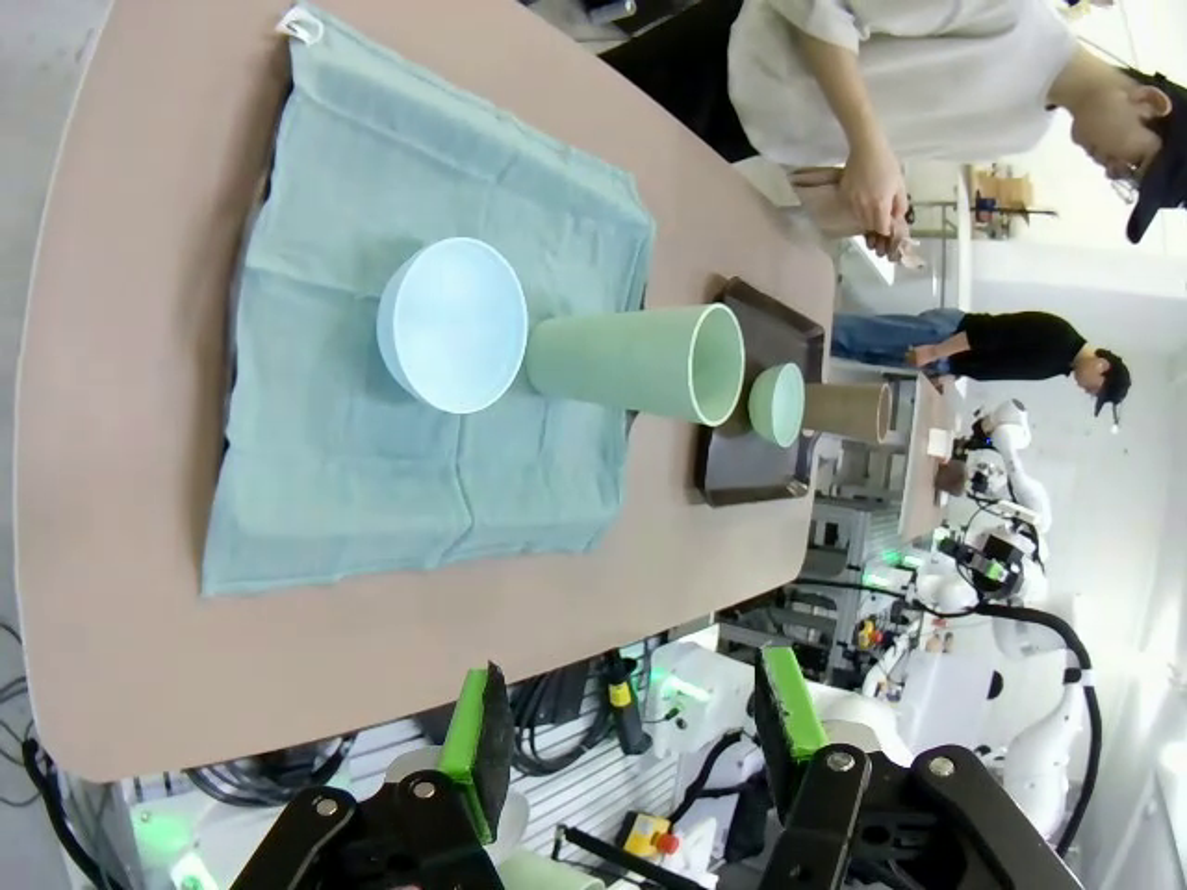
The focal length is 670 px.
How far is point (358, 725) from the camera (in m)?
0.483
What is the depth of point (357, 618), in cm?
47.6
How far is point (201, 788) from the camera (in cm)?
45.3
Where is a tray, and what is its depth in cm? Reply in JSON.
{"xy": [739, 468], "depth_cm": 93.5}
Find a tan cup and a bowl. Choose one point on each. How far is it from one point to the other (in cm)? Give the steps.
Tan cup: at (842, 408), depth: about 94.6 cm
Bowl: at (451, 325), depth: about 44.5 cm
Difference across the image: about 47.7 cm
Depth difference = 94.6 - 44.5 = 50.1 cm
Distance = sqrt(difference across the image^2 + depth difference^2) = sqrt(47.7^2 + 50.1^2) = 69.2 cm
